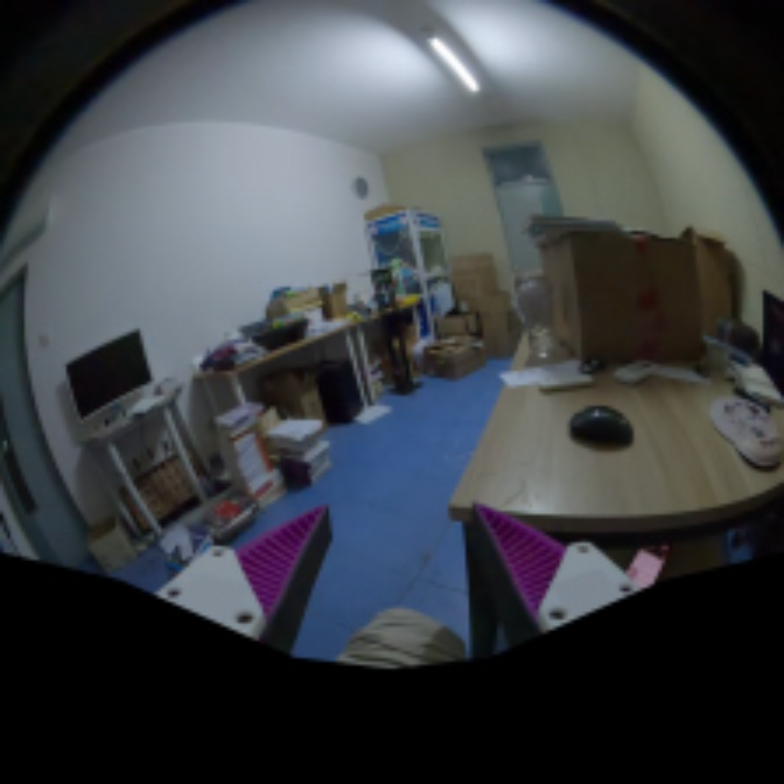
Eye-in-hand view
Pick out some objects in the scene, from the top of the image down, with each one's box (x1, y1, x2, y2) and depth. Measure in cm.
cardboard box: [448, 256, 497, 312]; 327.7 cm
clear plastic bottle: [514, 273, 556, 357]; 70.7 cm
cardboard box: [318, 284, 346, 322]; 260.3 cm
cardboard box: [266, 287, 322, 318]; 244.0 cm
cardboard box: [480, 308, 522, 357]; 316.4 cm
cardboard box: [438, 312, 480, 340]; 321.6 cm
cardboard box: [424, 336, 486, 382]; 283.3 cm
black computer tower: [318, 360, 364, 424]; 232.8 cm
white paper sheet: [500, 360, 581, 388]; 60.7 cm
cardboard box: [259, 371, 326, 424]; 215.2 cm
stack of books: [217, 402, 284, 508]; 142.8 cm
black computer mouse: [570, 406, 634, 444]; 34.7 cm
stack of books: [266, 420, 332, 486]; 165.7 cm

